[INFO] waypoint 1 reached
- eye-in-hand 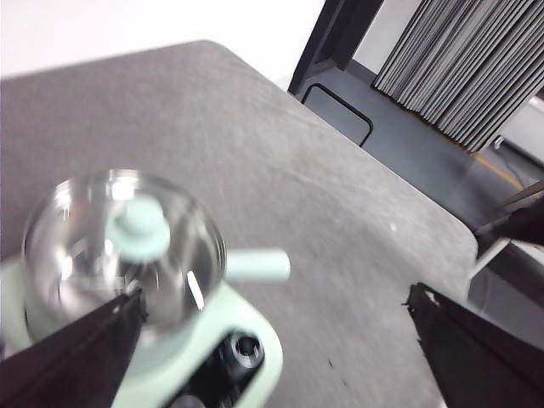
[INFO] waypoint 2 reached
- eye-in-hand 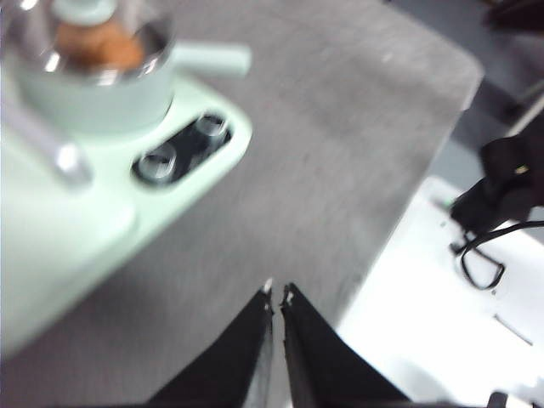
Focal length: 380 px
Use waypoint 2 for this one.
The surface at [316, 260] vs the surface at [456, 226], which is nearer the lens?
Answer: The surface at [316, 260] is the nearer one.
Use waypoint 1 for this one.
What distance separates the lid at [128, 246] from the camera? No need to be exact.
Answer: Close to 30 centimeters.
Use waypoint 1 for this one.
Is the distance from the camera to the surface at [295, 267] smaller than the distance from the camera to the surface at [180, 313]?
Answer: No.
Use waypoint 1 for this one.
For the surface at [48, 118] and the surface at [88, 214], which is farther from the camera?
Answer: That's the surface at [48, 118].
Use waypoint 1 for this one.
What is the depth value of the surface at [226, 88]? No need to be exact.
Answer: I'd say 82 centimeters.
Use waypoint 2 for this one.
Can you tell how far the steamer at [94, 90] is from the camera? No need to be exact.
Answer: Close to 34 centimeters.
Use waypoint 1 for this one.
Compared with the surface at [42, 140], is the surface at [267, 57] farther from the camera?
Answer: Yes.
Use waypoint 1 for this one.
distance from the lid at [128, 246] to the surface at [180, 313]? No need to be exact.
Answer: Somewhere around 7 centimeters.
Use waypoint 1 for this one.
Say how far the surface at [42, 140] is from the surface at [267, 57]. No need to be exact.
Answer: Around 88 centimeters.
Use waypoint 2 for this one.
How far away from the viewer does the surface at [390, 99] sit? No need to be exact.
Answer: About 66 centimeters from the camera.
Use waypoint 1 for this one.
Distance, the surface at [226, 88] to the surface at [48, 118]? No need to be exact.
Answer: That's roughly 36 centimeters.
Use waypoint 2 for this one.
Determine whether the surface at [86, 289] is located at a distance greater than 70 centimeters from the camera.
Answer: No.
